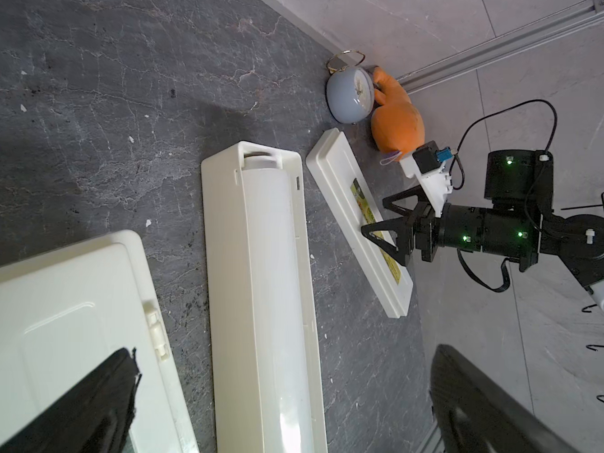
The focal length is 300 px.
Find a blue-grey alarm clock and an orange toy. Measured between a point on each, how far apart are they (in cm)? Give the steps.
Blue-grey alarm clock: pixel (349, 85), depth ≈ 49.3 cm
Orange toy: pixel (397, 121), depth ≈ 58.8 cm
Offset across the image ≈ 11.9 cm
Depth offset = 58.8 - 49.3 = 9.5 cm
Distance = sqrt(offset across the image^2 + depth offset^2) = sqrt(11.9^2 + 9.5^2) = 15.2 cm
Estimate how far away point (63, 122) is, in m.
0.23
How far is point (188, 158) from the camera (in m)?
0.30
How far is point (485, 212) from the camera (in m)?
0.39
